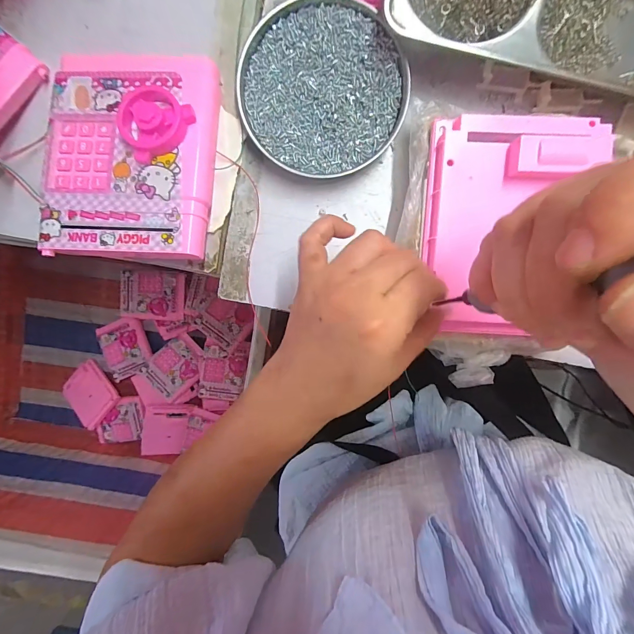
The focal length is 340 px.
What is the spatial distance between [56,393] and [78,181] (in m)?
1.032

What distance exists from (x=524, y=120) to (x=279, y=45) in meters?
0.200

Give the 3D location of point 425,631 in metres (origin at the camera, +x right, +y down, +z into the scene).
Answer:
(0.053, 0.155, 0.168)

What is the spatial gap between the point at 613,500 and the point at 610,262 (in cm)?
21.4

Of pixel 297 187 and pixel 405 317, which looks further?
pixel 297 187

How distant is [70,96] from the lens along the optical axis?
0.271 metres

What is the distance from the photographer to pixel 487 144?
24.7 centimetres

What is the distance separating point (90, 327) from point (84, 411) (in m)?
0.243

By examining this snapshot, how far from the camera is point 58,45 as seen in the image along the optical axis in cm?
28.8

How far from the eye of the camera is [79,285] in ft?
3.159

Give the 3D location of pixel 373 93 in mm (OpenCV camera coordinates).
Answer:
(47, -187, 284)

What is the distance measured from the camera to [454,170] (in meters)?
0.250

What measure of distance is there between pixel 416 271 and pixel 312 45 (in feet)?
0.730

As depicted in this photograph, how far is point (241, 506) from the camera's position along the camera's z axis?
10.89 inches

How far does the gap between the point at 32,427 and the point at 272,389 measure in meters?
1.169

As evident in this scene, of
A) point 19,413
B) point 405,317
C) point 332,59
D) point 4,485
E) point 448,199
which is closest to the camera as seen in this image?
point 405,317

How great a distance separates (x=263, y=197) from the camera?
306 millimetres

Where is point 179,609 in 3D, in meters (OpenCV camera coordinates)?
(-0.081, 0.173, 0.201)

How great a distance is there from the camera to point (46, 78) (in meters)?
0.286

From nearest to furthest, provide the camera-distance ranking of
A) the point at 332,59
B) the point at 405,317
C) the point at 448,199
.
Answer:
the point at 405,317, the point at 448,199, the point at 332,59

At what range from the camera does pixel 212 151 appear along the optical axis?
28.0cm

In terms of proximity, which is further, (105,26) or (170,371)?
(170,371)
